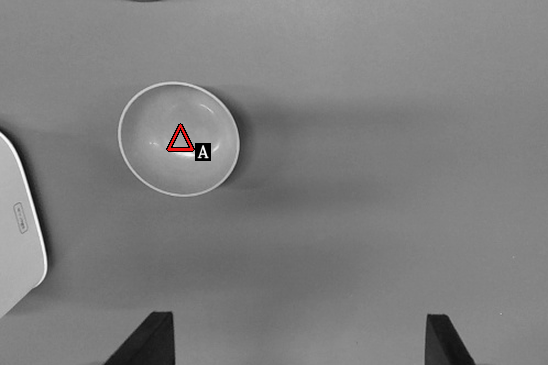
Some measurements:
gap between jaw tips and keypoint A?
0.412m
